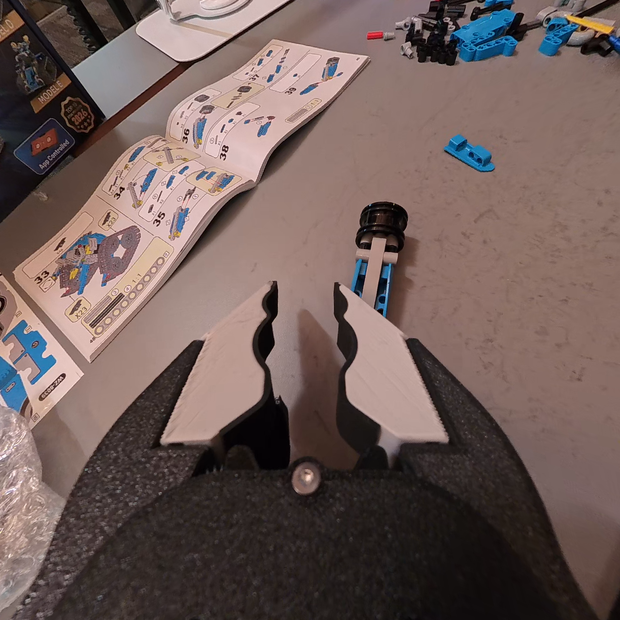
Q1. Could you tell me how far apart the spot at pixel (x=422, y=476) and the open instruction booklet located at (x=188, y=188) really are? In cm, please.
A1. 24.0 centimeters

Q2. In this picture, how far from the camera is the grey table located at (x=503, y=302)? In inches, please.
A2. 6.1 inches

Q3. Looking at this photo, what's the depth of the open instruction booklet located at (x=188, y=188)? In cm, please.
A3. 21.2 centimeters

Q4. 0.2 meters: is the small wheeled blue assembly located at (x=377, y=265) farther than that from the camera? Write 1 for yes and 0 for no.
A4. 0

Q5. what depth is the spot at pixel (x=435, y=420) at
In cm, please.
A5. 6.7 centimeters

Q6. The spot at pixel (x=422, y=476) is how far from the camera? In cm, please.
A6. 5.6 centimeters

